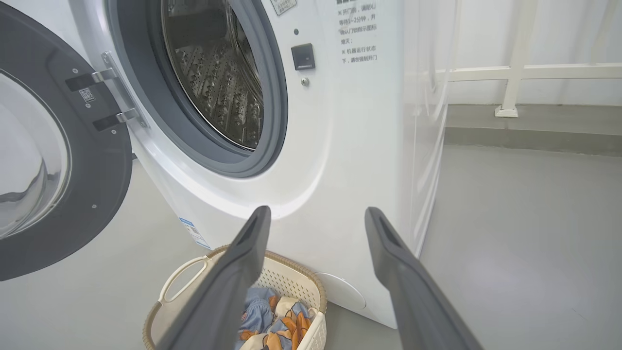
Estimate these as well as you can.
1. Measure the spot at [298, 103] to the spot at [301, 306], straight line. [cm] Leave out the unit.
37
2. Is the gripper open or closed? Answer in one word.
Open
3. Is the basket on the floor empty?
No, it has fabric in it.
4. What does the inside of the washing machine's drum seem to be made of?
It seems to be made of shiny metal.
